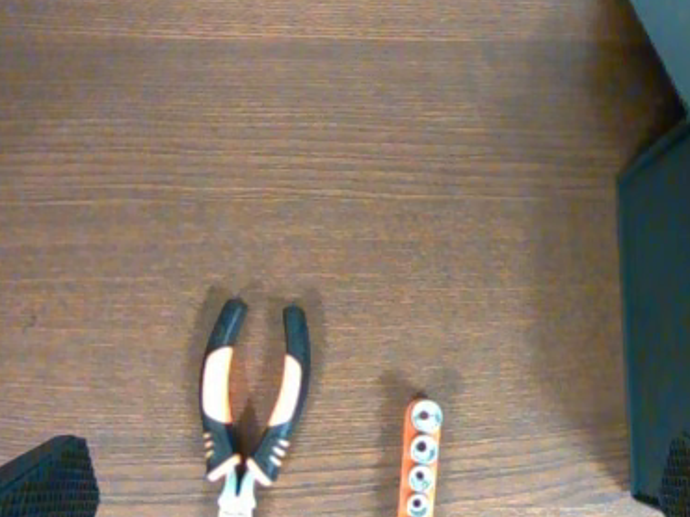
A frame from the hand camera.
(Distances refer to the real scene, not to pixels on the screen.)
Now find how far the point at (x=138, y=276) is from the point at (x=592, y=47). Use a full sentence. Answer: Going straight from the point at (x=592, y=47) to the point at (x=138, y=276) covers 30.9 cm.
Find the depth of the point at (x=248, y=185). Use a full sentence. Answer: Looking through the camera, the point at (x=248, y=185) is about 35.6 cm away.
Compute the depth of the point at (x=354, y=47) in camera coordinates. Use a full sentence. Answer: The distance from the camera to the point at (x=354, y=47) is 37.4 cm.
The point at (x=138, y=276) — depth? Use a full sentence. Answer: Along the camera's viewing axis, the point at (x=138, y=276) is 34.5 cm out.
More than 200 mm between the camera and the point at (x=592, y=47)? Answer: yes
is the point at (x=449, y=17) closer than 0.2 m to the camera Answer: no
